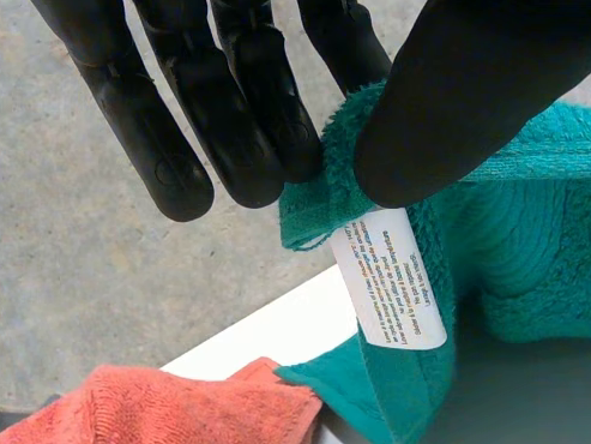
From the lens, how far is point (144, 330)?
0.619 m

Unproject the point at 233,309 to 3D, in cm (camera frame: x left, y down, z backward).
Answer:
(8.5, 11.9, -65.3)

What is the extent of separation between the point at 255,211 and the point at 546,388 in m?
0.449

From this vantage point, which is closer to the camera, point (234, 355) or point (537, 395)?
point (537, 395)

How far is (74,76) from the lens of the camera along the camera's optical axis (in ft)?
1.898

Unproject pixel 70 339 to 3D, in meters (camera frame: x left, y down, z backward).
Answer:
(0.280, 0.145, -0.594)

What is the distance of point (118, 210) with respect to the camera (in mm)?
602

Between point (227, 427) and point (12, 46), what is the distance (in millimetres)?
533

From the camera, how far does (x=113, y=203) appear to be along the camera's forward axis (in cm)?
60.0

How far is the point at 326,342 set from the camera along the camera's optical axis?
0.458 metres

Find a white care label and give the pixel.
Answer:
(390,279)

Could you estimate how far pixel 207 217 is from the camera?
635 millimetres

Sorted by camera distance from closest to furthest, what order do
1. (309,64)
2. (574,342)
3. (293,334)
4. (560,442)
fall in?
(560,442) → (574,342) → (293,334) → (309,64)

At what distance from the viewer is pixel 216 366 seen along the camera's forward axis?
53.6 centimetres

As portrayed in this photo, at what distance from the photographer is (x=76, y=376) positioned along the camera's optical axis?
1.961 feet

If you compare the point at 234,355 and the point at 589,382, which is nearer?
the point at 589,382

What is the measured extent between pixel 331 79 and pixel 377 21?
11.9 cm

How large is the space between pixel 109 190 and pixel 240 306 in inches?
9.05
